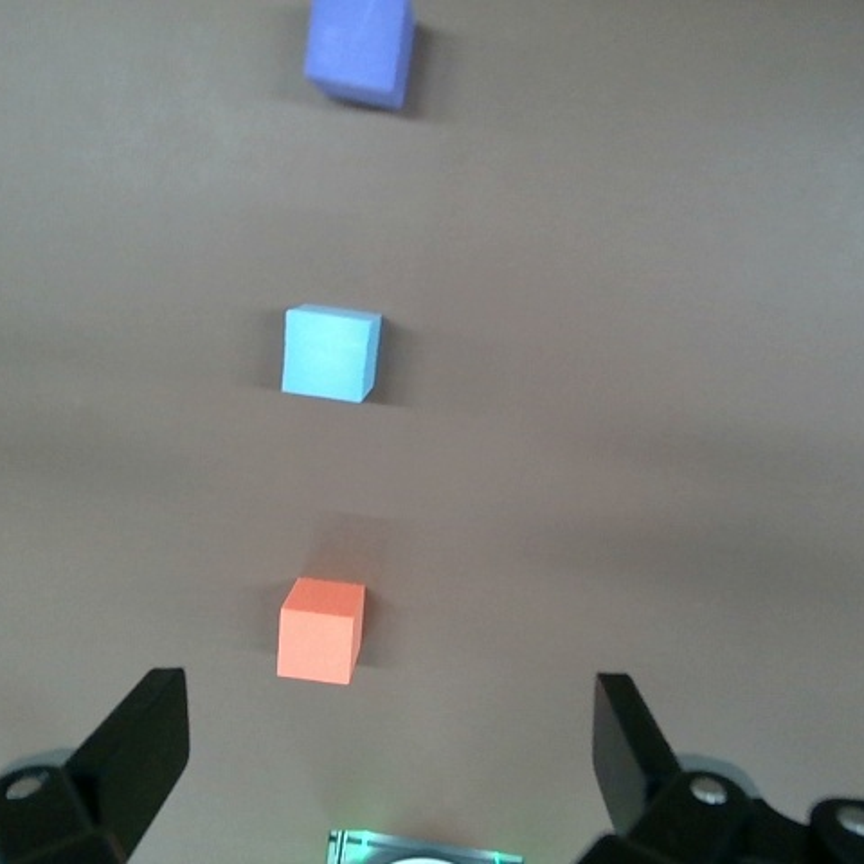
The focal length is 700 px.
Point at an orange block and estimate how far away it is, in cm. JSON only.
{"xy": [321, 616], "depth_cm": 56.4}
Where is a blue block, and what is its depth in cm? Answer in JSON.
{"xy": [357, 62], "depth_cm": 45.1}
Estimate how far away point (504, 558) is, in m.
0.605
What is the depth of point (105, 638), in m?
0.642
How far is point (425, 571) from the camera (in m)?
0.611
